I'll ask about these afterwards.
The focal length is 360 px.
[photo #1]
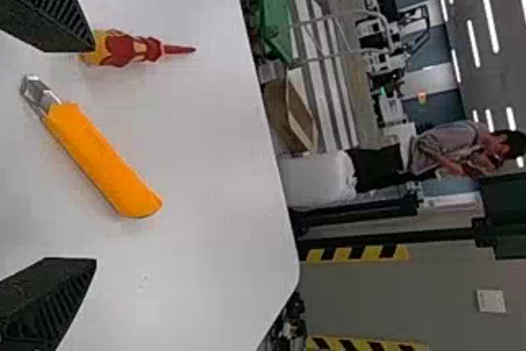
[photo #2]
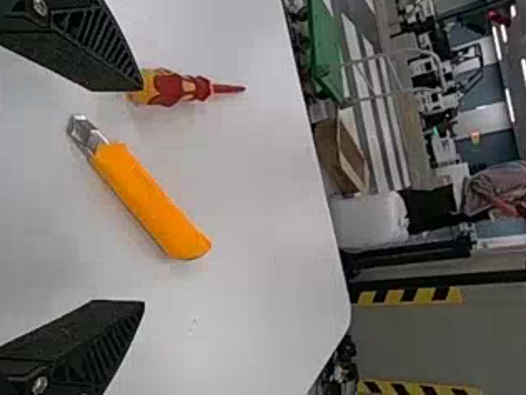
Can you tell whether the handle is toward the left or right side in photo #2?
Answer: left
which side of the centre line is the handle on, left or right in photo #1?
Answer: left
